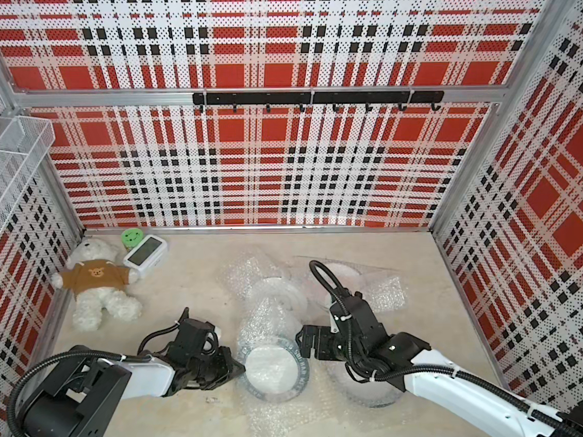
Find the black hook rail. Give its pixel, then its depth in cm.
(433, 98), 89.5 cm
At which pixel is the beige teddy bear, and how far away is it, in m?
(94, 273), 1.015 m
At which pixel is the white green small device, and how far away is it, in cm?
(147, 252), 111.3 cm
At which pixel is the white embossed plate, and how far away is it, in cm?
(273, 305), 93.2 cm
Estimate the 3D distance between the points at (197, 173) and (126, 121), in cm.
24.3
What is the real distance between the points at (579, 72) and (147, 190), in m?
1.065
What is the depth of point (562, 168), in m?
0.788
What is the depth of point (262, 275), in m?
1.038
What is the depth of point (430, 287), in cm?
108.1
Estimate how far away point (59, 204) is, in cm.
114.2
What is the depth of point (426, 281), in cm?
110.3
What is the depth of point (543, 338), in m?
0.842
